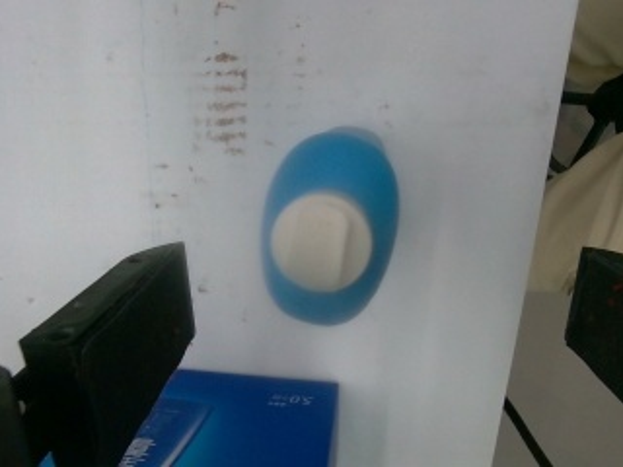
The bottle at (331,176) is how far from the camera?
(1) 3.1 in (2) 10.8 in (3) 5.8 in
3

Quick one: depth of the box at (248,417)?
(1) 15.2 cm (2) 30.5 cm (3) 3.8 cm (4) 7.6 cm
2

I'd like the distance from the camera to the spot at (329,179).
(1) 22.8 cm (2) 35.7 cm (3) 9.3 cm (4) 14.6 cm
4

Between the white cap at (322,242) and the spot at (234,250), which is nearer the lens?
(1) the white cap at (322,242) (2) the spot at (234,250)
1

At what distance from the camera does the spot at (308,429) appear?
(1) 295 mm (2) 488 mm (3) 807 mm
1

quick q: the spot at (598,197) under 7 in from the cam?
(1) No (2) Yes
1

